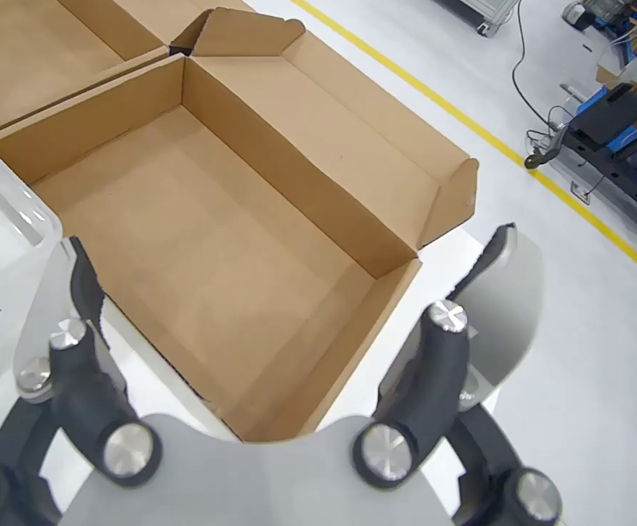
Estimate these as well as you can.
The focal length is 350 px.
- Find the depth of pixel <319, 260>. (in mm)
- about 378 mm
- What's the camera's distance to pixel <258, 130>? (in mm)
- about 350 mm
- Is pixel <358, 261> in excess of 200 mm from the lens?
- yes
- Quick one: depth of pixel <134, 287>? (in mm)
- about 293 mm
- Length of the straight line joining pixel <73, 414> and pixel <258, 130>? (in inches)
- about 13.1 in
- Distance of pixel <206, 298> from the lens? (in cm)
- about 31.6 cm
